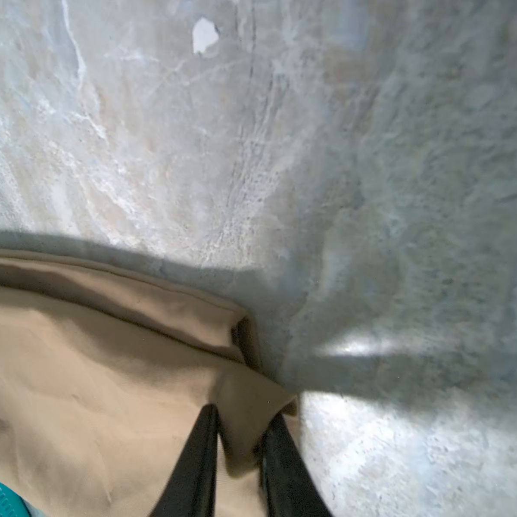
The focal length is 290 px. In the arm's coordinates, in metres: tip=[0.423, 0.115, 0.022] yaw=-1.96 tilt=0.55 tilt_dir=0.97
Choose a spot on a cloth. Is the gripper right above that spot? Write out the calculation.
Cloth: pixel (100, 352)
Going straight down, the gripper lands at: (231, 421)
Gap right in the image ≈ -0.066 m
Gap up in the image ≈ -0.001 m
Image right, in the arm's axes = (cos(yaw), sin(yaw)) = (cos(-1.96), sin(-1.96)) = (-0.379, -0.925)
Image up, in the arm's axes = (-sin(yaw), cos(yaw)) = (0.925, -0.379)
Move = gap right × image right + gap up × image up = -0.066 × (-0.379, -0.925) + (-0.001) × (0.925, -0.379) = (0.024, 0.061) m
Goal = tip + move = (0.423, 0.115) + (0.024, 0.061) = (0.447, 0.176) m
Distance to move = √(0.024² + 0.061²) = 0.066 m
Lined up (within 0.02 m)? 0.066 ≥ 0.02, so no
